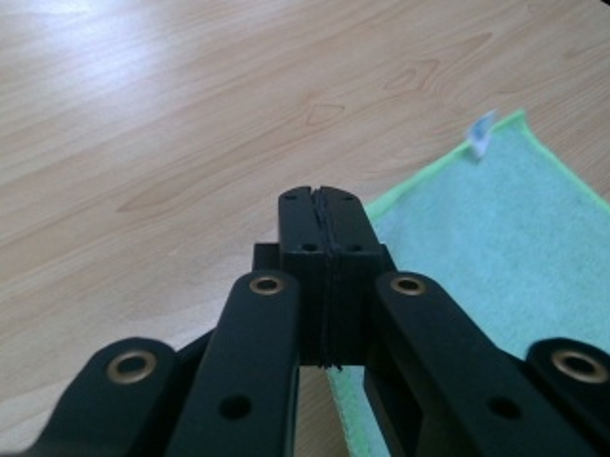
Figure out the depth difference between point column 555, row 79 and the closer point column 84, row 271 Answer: approximately 139 mm
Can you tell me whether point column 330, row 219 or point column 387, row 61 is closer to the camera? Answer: point column 330, row 219
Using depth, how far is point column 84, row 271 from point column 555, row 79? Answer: approximately 359 mm
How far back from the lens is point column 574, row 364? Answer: approximately 64 mm
